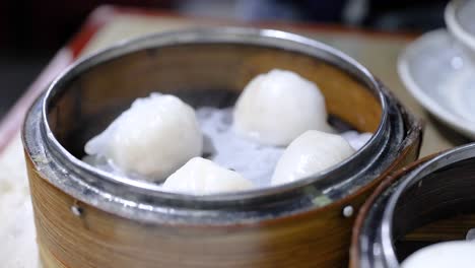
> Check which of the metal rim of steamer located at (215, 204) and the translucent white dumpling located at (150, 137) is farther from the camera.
the translucent white dumpling
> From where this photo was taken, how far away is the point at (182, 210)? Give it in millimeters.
approximately 348 mm
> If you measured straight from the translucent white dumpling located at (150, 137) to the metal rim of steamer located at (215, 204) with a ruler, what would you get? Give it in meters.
approximately 0.082 m
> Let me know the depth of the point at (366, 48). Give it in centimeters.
approximately 59.0 cm
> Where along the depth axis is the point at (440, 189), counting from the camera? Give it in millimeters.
approximately 372 mm
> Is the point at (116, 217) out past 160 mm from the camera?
yes
